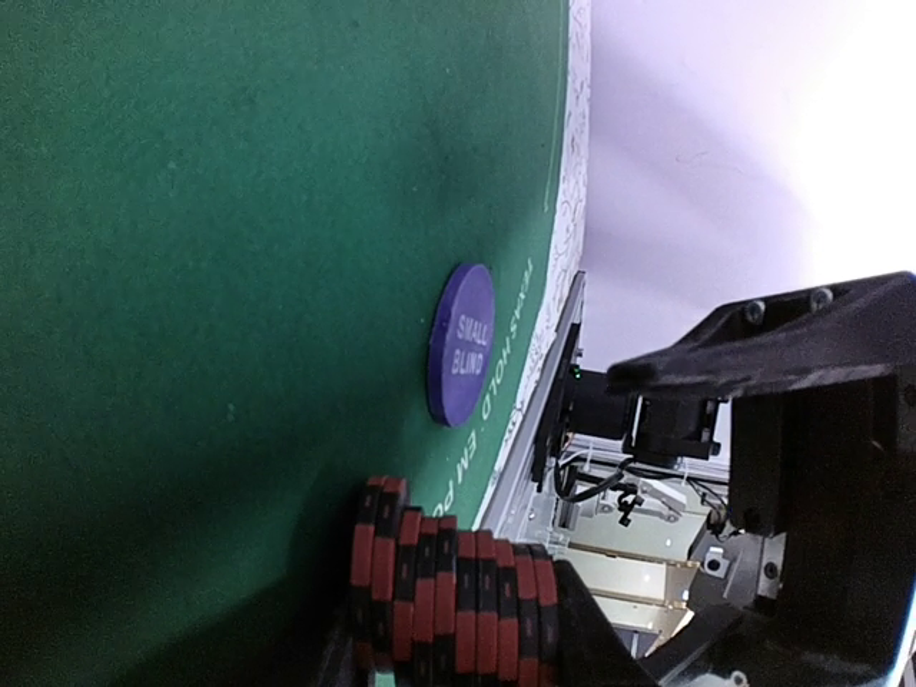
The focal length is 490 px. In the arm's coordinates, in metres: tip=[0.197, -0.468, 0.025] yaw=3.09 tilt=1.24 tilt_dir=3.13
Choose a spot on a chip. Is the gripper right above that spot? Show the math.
Chip: pixel (392, 501)
Where the gripper would land: (368, 558)
Error right in the image ≈ -0.005 m (measured parallel to the ground, though from here the point appears right of the landing spot)
Error up in the image ≈ 0.027 m
Image right, in the arm's axes = (cos(yaw), sin(yaw)) = (cos(3.09), sin(3.09)) = (-0.999, 0.052)
Image up, in the arm's axes = (-sin(yaw), cos(yaw)) = (-0.052, -0.999)
Move = error right × image right + error up × image up = -0.005 × (-0.999, 0.052) + 0.027 × (-0.052, -0.999) = (0.004, -0.027) m
New position = tip + move = (0.197, -0.468) + (0.004, -0.027) = (0.201, -0.495) m
Length of the move = √(0.004² + (-0.027)²) = 0.027 m
Lined up (within 0.02 m)? 0.027 ≥ 0.02, so no
